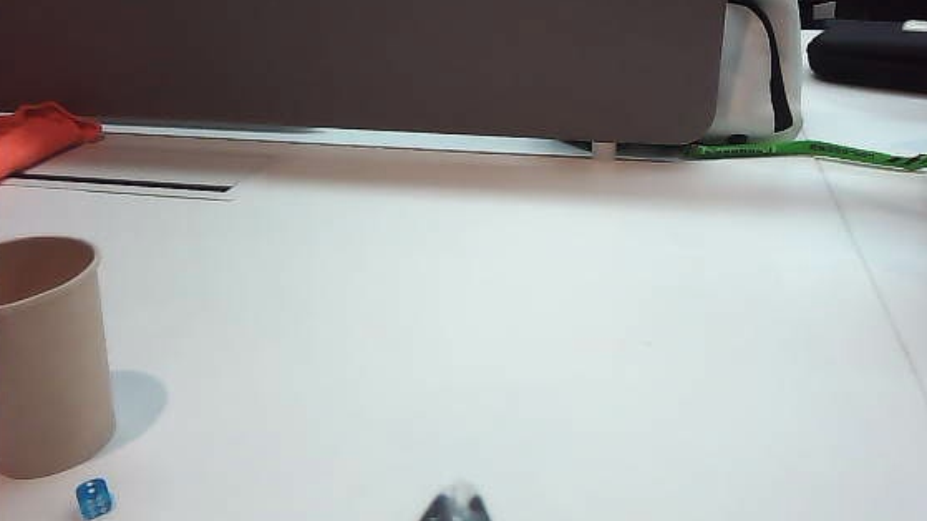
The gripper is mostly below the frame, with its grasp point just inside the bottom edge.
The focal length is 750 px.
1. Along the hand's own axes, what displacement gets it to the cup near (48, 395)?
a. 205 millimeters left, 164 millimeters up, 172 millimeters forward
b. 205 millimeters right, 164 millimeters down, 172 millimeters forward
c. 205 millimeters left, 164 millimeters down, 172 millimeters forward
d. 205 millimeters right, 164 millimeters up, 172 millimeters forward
c
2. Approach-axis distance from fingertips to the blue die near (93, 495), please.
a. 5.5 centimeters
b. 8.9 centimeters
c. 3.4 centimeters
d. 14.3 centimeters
d
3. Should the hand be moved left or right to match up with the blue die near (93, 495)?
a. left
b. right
a
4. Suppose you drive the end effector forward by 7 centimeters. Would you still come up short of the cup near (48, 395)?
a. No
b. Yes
b
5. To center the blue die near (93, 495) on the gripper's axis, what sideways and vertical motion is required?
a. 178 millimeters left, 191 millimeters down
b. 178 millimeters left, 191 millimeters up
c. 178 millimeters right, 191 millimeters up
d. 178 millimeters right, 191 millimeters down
a
